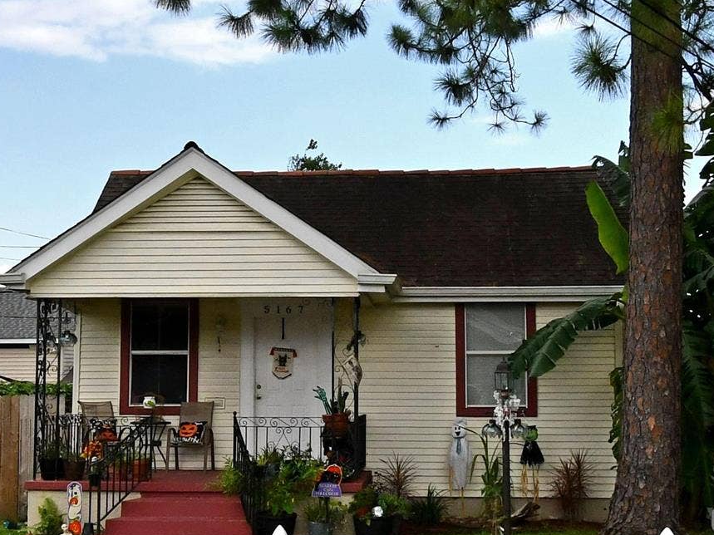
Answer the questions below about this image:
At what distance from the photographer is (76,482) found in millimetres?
11488

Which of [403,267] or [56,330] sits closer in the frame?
[403,267]

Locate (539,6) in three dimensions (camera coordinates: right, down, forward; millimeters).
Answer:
(1954, -2792, 10396)

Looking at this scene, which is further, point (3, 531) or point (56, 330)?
point (56, 330)

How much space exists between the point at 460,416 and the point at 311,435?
7.03 ft

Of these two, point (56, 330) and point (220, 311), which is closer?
point (220, 311)

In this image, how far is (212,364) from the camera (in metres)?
14.1

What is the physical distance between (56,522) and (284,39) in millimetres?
6467

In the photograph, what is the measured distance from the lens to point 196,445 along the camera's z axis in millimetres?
13621

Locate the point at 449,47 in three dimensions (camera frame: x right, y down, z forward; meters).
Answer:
(1.23, -2.94, 13.02)

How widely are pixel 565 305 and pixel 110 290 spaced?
6.22 metres

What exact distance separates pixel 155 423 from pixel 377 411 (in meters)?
3.09

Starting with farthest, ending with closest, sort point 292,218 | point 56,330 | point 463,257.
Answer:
1. point 56,330
2. point 463,257
3. point 292,218

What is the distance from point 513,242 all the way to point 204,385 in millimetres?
5002

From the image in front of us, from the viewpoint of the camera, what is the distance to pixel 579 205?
15.2m

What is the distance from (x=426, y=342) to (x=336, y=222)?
2.66 meters

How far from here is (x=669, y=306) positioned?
9709mm

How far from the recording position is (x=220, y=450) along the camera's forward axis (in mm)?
13808

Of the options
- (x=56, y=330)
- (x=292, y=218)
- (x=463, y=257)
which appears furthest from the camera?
(x=56, y=330)

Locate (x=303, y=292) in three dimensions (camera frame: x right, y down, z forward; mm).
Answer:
(-660, 315, 12109)

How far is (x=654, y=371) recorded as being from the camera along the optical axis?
966 centimetres

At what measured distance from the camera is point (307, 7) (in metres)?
12.5

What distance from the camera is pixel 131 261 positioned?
40.6ft
